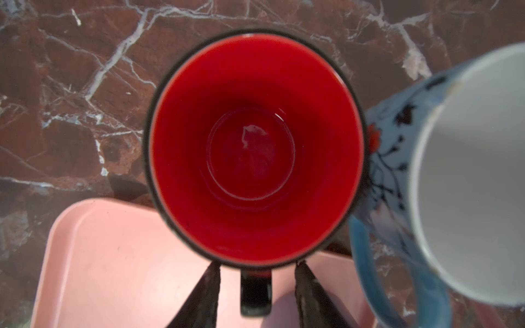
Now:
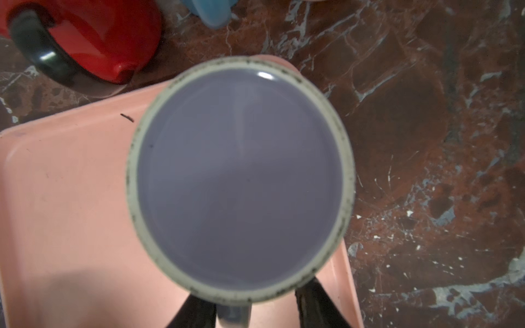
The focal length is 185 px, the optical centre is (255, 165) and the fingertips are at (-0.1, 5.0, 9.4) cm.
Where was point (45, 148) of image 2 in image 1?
[127, 221]
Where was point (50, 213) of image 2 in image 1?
[105, 284]
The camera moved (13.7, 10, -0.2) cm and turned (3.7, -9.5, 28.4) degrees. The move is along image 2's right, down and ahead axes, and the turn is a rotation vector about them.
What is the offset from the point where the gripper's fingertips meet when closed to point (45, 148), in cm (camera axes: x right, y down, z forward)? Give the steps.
Match in image 1: (127, 221)
Lens distortion: small
Without the rotation = (127, 221) rotated by (-3.7, 9.5, -28.4) degrees = (205, 274)
Parallax in x = 205 − 45 = 160 px
Pixels from centre = 205 − 255 = -50 px
Depth = (focal length × move right − pixels from centre × move ahead) / parallax = (185 × 13.7 − (-50) × (-0.2)) / 160 = (2534.5 − 10) / 160 = 2524.5 / 160 = 15.8 cm
Right of the camera = (x − centre x) × depth / focal length = (45 − 255) × 15.8 / 185 = -17.9 cm
Down from the camera = (y − centre y) × depth / focal length = (148 − 165) × 15.8 / 185 = -1.5 cm
From the fingertips = (right, down, depth) − fingertips = (-17.9, -1.5, 15.8) − (-0.1, 5.0, 9.4) = (-17.8, -6.5, 6.4) cm
Between the fingers? no
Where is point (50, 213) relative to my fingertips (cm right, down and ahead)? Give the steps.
Match in image 1: (105, 284)
Lens distortion: small
Without the rotation = (105, 284) rotated by (-3.7, 9.5, -28.4) degrees = (214, 339)
Parallax in x = 214 − 50 = 164 px
Pixels from centre = 214 − 255 = -41 px
Depth = (focal length × move right − pixels from centre × move ahead) / parallax = (185 × 13.7 − (-41) × (-0.2)) / 164 = (2534.5 − 8.2) / 164 = 2526.3 / 164 = 15.4 cm
Right of the camera ≈ -17.2 cm
Down from the camera ≈ 3.8 cm
From the fingertips = (right, down, depth) − fingertips = (-17.2, 3.8, 15.4) − (-0.1, 5.0, 9.4) = (-17.1, -1.2, 6.0) cm
Between the fingers? no
